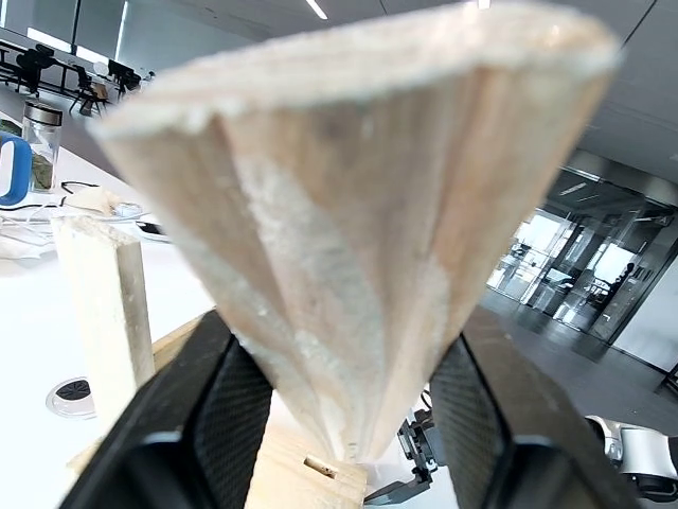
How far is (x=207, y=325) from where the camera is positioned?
0.229ft

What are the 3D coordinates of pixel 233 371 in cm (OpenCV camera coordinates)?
(-2.2, 1.8, 6.3)

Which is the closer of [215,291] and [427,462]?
[215,291]

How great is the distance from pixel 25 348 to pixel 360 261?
1.546 ft

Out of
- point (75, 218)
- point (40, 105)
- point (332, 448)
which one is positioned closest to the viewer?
point (332, 448)

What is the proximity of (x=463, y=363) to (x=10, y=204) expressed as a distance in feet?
2.114

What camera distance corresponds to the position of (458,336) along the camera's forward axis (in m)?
0.066

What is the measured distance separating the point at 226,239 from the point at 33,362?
1.438 ft

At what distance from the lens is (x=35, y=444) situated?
10.54 inches

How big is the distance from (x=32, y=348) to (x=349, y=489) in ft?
1.235

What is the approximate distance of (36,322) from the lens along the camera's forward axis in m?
0.387

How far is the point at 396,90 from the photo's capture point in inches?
1.47

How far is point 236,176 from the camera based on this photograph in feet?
0.141

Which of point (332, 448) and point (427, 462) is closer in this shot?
point (332, 448)

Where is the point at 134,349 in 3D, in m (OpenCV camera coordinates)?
(-0.117, 0.039, 0.178)

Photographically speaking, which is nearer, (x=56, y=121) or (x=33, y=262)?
(x=33, y=262)

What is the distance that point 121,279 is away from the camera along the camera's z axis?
159mm

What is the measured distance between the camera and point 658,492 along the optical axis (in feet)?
1.090

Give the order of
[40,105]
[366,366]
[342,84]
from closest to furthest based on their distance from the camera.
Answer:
[342,84]
[366,366]
[40,105]

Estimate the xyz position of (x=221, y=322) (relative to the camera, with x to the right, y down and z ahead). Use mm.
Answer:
(-27, 10, 70)

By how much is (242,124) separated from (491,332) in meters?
0.059

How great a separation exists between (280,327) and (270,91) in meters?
0.039

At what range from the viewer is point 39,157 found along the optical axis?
0.694 metres
